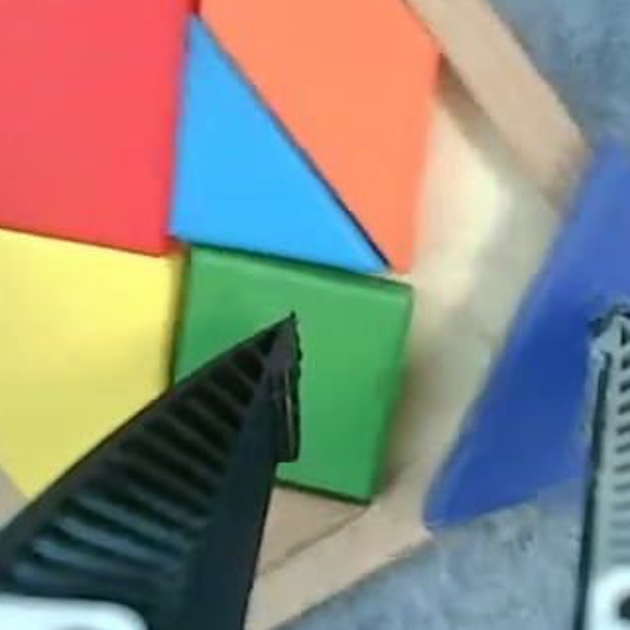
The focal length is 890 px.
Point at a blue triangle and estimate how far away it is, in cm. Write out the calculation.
Position in the image: (251, 191)
Endpoints: (173, 232), (292, 141)
Size in pixels = √((292 − 173)² + (232 − 141)²) = 150 px
Actual size ≈ 2.2 cm
Distance from the camera = focal length × actual size ÷ size in pixels = 890 × 2.2 ÷ 150 = 13.1 cm
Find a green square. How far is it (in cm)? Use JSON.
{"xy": [351, 317], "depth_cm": 12.5}
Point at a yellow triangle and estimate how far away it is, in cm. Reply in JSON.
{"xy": [40, 337], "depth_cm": 13.4}
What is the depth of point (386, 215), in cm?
12.2
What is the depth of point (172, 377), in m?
0.13
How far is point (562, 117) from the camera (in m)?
0.12
